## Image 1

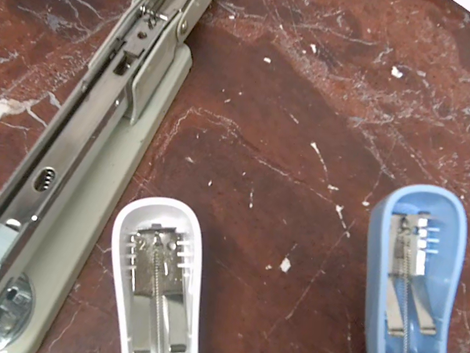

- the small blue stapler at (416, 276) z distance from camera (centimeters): 14.9
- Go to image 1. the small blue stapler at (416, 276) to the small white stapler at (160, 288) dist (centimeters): 8.7
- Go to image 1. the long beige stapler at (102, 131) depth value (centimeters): 15.4
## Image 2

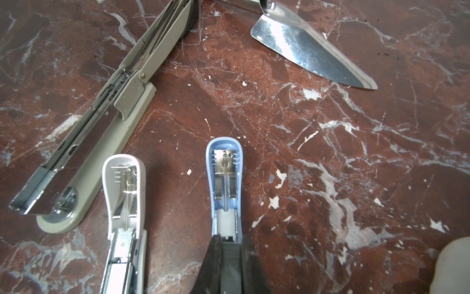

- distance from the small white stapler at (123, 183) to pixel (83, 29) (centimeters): 23.2
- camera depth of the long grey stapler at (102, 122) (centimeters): 14.6
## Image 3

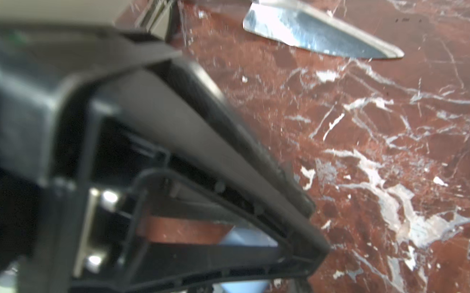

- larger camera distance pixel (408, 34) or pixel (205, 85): pixel (408, 34)
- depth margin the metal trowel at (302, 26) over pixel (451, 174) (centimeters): 8.1
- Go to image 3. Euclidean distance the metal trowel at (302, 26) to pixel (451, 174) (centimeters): 17.8
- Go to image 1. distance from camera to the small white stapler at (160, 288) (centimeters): 13.5
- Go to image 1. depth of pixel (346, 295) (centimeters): 16.6
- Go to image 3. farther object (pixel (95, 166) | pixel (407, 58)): pixel (407, 58)
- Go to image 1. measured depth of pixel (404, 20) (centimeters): 24.1
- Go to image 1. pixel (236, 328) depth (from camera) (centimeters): 15.4
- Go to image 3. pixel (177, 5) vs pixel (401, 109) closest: pixel (401, 109)
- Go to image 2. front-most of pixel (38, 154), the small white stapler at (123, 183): small white stapler at (123, 183)
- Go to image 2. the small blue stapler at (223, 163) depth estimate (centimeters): 13.2
